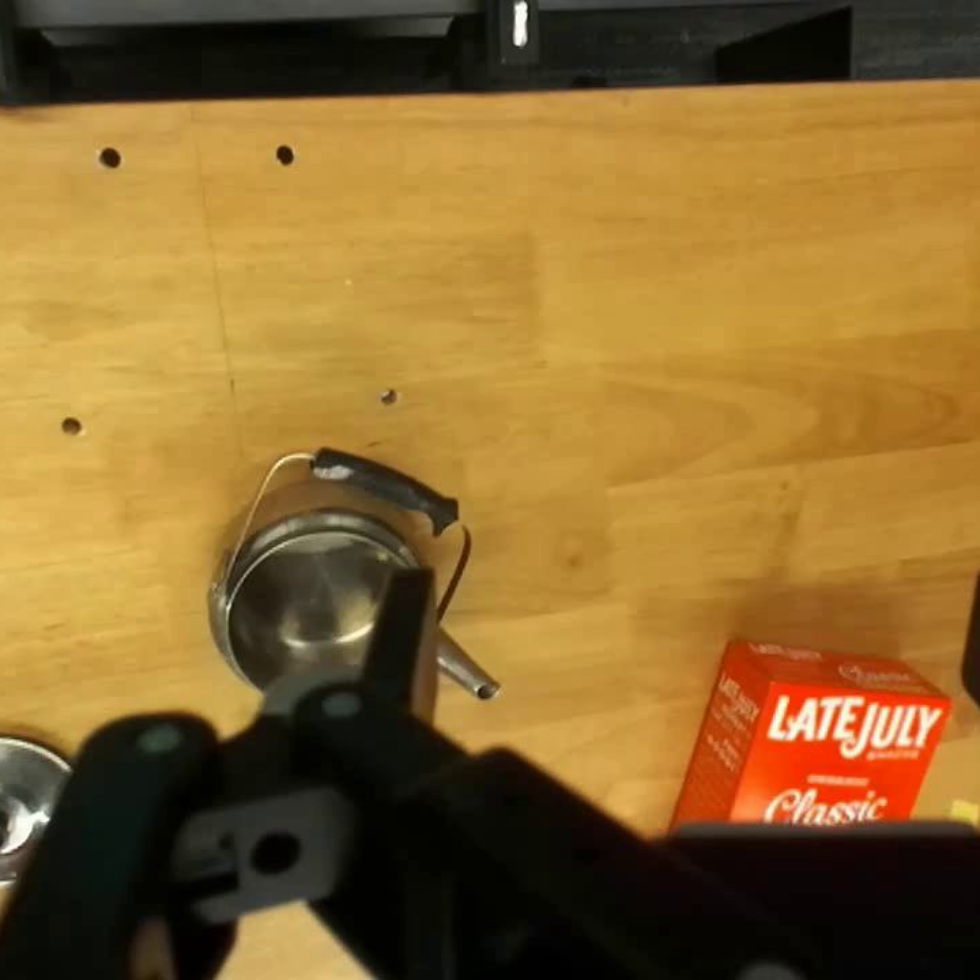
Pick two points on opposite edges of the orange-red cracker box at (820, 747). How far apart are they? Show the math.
Real size ≈ 14.3 cm
Opposite edges: (699, 732), (929, 762)
Size in pixels = √((929 − 699)² + (762 − 732)²) = 232 px
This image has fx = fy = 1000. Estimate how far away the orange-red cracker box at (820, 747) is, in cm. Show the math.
Depth = focal length × real size / size in pixels = 1000 × 14.3 / 232 = 61.6 cm
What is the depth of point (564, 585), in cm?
59.4
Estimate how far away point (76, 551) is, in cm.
52.1
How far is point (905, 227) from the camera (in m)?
0.572
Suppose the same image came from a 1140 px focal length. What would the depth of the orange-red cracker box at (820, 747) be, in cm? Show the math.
Depth = focal length × real size / size in pixels = 1140 × 14.3 / 232 = 70.3 cm
